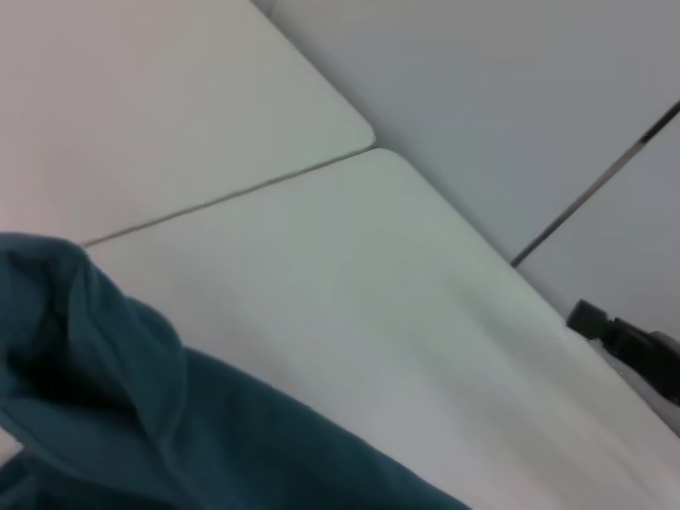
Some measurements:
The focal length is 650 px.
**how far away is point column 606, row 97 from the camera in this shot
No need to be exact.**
523 mm.

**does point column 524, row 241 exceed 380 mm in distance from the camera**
Yes.

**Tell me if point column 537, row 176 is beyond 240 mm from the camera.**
Yes.

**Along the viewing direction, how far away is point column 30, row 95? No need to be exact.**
482 mm.

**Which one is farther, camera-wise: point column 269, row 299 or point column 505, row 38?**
Point column 505, row 38.

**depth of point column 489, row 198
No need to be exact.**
624 mm.

